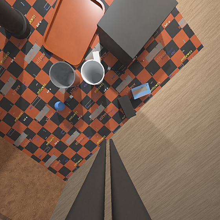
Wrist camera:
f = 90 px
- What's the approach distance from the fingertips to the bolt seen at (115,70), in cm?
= 26.6
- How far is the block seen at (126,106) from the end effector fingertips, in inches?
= 10.0
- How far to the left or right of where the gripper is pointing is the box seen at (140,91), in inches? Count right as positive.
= 5.5
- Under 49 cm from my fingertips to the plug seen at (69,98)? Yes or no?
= yes
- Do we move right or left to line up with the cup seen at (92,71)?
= left
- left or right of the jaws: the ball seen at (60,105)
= left
